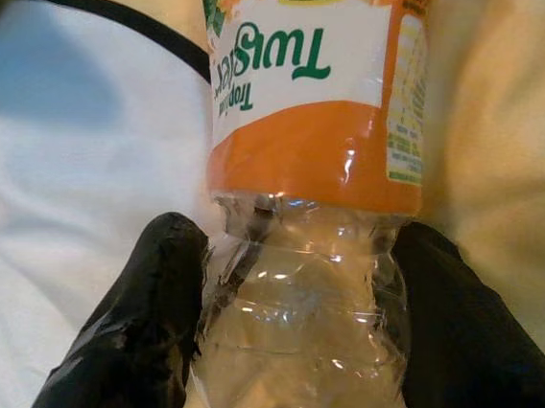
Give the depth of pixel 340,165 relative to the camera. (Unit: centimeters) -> 6.8 centimeters
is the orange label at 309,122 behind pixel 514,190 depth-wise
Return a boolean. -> false
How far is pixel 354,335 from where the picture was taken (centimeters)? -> 7.5 centimeters
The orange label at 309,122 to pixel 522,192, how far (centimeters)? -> 5.5 centimeters
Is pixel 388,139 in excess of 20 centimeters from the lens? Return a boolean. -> false
